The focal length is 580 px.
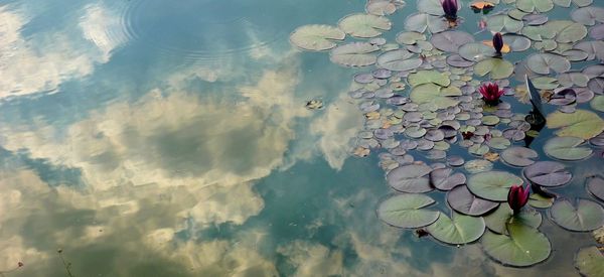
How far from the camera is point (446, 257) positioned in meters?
2.98

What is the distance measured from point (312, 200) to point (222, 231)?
0.55 metres

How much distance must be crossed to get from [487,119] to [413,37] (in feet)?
3.62

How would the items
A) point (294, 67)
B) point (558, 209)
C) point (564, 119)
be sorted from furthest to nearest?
point (294, 67)
point (564, 119)
point (558, 209)

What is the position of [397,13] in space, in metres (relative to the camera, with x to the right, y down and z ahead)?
(0.80, -1.05, 4.89)

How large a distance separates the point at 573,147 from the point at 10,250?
341 centimetres

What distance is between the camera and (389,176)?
3.44 meters

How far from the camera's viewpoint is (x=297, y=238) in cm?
324

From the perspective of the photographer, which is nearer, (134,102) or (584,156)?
(584,156)

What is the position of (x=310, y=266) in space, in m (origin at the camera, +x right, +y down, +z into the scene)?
(0.05, 0.68, 3.08)

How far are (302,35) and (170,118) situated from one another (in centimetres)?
132

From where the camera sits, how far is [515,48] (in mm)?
4336

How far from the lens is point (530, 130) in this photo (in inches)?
143

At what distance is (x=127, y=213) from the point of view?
3.54 metres

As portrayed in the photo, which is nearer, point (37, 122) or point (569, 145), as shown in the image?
point (569, 145)

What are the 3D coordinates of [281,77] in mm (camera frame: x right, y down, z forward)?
(-157, -468, 4410)

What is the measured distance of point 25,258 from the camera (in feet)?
11.0

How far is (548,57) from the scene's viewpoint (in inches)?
164

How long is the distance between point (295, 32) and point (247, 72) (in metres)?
0.60

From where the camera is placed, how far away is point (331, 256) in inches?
123

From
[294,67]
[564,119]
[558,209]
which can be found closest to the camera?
[558,209]

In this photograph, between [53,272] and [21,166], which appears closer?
[53,272]

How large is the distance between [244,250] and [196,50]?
6.89 feet
